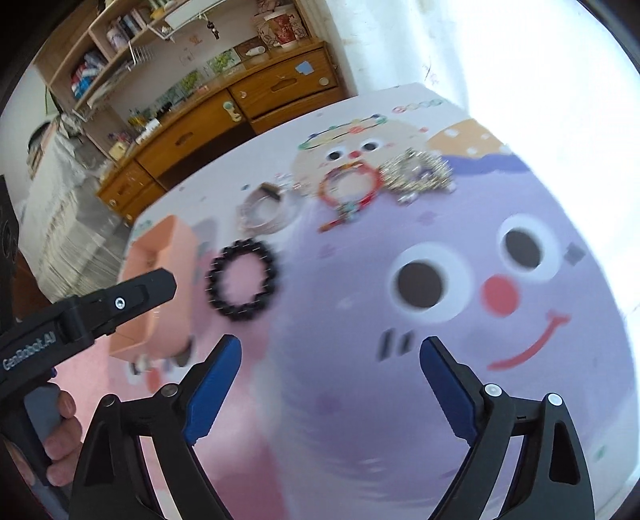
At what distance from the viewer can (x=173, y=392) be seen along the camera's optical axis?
0.065 m

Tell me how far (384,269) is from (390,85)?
444 mm

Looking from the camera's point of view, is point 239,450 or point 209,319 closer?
point 239,450

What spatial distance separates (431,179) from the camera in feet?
0.681

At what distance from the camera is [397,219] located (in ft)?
0.687

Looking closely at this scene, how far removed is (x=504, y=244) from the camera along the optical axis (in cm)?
16.7

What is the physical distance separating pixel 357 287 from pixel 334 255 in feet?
0.123

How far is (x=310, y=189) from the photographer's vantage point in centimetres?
26.1

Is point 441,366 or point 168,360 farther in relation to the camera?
point 168,360

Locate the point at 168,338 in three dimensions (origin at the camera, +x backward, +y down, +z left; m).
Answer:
(-0.203, 0.064, 0.165)

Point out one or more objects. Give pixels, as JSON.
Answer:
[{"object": "black bracelet", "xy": [242, 278]}]

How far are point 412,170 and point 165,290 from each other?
23.9 centimetres

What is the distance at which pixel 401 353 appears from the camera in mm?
161

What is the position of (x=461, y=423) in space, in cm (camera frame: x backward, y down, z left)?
(-6.5, 5.1, -4.5)

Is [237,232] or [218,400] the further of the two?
[237,232]

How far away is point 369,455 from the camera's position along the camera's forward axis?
13.5cm

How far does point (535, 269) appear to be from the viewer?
0.149m

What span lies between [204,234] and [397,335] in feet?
0.878
